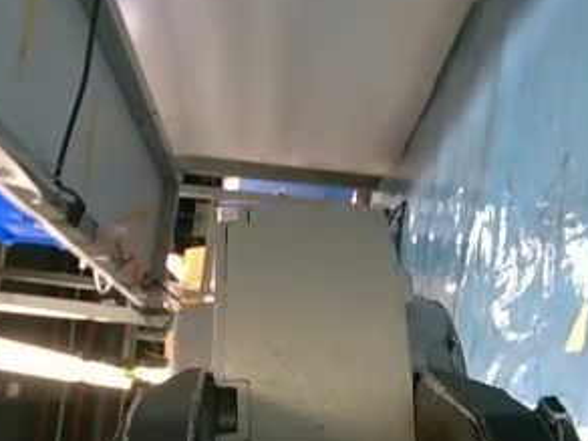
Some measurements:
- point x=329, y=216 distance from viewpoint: 116 millimeters
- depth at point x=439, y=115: 934 millimeters
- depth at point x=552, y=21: 548 millimeters
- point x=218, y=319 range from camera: 101 millimeters
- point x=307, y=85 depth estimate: 1051 millimeters
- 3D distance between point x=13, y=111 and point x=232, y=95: 501 millimeters
